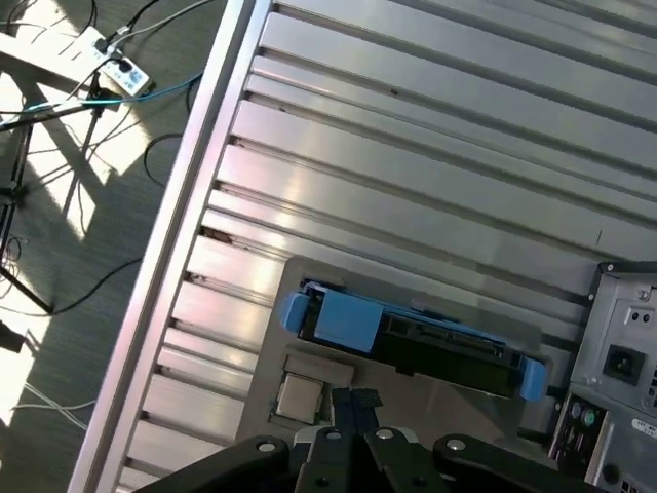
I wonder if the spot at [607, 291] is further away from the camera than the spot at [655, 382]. Yes.
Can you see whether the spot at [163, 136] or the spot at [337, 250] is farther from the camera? My answer is the spot at [163, 136].
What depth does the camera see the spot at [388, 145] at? About 34 cm.
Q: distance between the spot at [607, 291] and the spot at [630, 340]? 5 cm or so.
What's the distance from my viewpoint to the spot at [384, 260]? Approximately 34 cm.
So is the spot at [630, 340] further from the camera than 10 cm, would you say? Yes.
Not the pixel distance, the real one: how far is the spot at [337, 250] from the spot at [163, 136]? They're about 103 cm apart.
